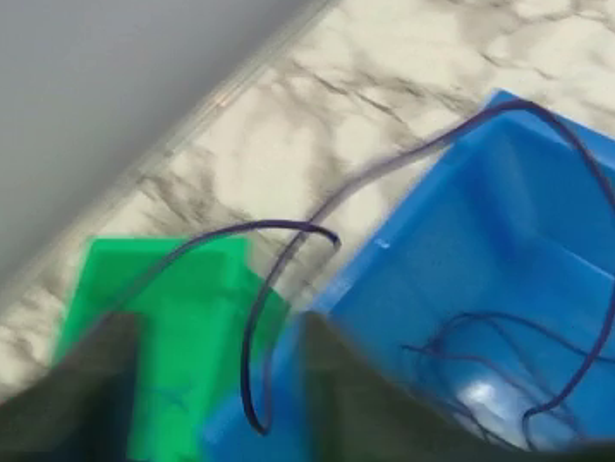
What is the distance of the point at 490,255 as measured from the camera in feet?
1.194

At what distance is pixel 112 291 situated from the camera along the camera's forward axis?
1.391ft

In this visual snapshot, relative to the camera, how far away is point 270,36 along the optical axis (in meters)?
0.597

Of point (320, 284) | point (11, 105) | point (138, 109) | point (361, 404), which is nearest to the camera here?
point (361, 404)

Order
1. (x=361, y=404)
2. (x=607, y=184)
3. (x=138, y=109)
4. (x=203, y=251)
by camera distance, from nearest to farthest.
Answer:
1. (x=361, y=404)
2. (x=607, y=184)
3. (x=203, y=251)
4. (x=138, y=109)

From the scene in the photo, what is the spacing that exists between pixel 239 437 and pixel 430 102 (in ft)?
0.868

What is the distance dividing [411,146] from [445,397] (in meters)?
0.167

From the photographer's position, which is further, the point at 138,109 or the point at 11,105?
the point at 138,109

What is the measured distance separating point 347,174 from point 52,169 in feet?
0.845

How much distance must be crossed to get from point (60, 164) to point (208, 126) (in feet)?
0.433

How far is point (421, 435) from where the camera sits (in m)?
0.078

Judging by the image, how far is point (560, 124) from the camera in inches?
11.19

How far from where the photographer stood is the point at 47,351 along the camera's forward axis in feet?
1.654

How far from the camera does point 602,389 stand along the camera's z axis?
13.19 inches

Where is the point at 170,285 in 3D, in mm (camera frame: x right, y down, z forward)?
(-90, 36, 437)

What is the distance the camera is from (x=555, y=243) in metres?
0.374

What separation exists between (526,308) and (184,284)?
205 millimetres

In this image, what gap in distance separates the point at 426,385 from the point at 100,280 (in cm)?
20.7

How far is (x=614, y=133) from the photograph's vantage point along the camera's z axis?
39.7cm

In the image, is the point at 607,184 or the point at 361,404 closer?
the point at 361,404

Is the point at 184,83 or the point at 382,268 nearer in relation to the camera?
the point at 382,268

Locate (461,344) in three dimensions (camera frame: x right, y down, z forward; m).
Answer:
(0.083, 0.061, 0.373)

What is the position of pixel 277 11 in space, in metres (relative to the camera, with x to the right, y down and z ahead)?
(-0.027, -0.191, 0.587)
